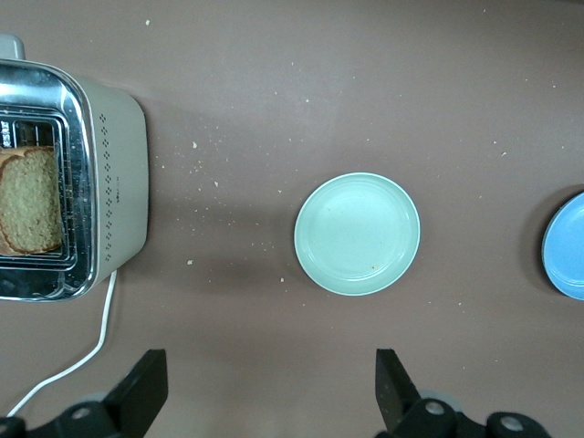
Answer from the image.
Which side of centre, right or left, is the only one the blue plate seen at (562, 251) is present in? right
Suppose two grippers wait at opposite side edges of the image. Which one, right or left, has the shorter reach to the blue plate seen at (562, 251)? right
